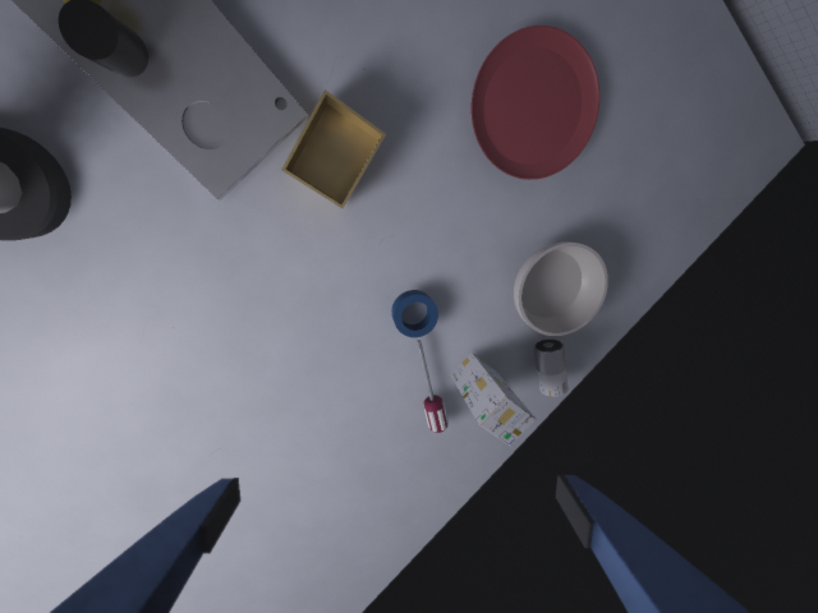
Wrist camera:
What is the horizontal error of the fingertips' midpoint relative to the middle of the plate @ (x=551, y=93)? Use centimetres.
24.2cm
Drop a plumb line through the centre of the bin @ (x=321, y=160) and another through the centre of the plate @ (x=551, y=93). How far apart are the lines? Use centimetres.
20.1cm
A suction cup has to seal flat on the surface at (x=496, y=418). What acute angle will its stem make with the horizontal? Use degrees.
89 degrees
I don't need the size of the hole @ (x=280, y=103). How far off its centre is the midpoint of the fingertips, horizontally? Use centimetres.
17.1cm
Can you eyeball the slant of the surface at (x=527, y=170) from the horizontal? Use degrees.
25 degrees
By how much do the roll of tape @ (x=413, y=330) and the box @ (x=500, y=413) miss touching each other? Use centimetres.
6.5cm
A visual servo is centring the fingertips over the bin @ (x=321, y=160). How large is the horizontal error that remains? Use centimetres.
12.0cm
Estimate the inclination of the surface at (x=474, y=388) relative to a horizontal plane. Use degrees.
90 degrees
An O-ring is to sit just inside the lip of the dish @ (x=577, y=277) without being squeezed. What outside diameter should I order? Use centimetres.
9.7cm
